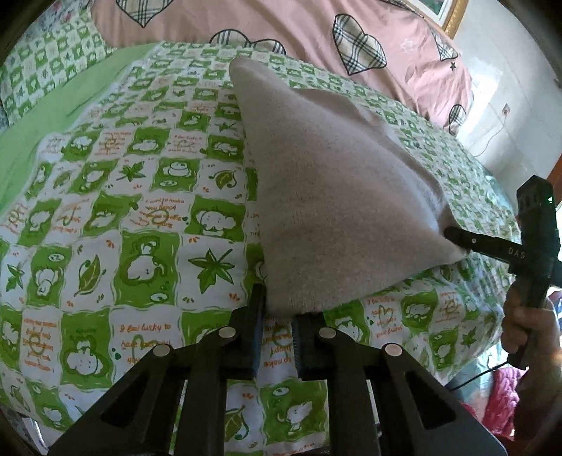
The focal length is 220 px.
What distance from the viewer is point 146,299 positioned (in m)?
0.103

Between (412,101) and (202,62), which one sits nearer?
(202,62)

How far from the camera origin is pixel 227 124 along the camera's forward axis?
0.761 ft

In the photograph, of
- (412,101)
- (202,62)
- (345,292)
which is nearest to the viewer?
(345,292)

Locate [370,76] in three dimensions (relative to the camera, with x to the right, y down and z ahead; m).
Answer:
(0.293, -0.501, 0.496)

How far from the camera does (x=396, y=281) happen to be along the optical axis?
125 mm

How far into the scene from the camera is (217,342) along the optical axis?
7.1 cm

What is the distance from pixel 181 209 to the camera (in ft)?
0.479

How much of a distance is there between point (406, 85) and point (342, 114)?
22.41 inches

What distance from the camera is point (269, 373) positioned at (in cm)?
10.2

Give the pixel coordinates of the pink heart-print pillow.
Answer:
(281, 27)

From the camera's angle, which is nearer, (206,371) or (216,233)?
(206,371)

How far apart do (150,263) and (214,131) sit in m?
0.170

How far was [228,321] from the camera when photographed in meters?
0.113

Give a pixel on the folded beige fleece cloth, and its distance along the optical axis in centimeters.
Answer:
(337, 196), 11.9 centimeters

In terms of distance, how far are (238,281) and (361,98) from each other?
54.2 cm

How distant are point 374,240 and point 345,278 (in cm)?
3.1

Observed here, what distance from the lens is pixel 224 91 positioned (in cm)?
28.1

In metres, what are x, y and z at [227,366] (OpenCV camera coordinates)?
(-0.017, 0.044, 0.063)
